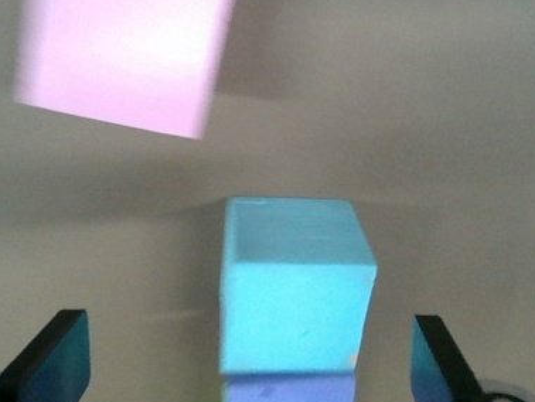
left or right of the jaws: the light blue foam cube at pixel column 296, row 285 right
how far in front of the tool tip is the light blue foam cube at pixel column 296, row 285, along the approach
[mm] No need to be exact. 56
